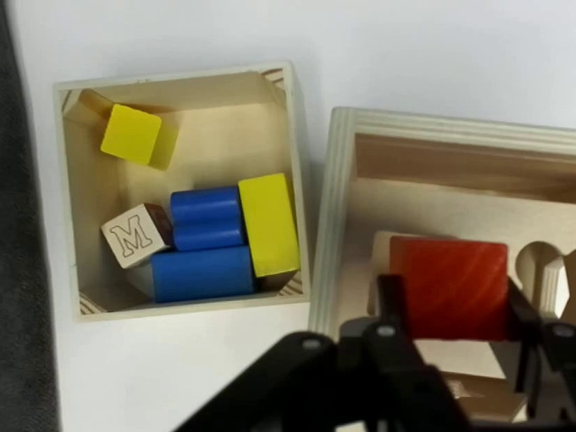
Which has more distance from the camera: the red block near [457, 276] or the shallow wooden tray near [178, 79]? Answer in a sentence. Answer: It would be the shallow wooden tray.
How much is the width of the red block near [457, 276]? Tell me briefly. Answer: Roughly 3 cm.
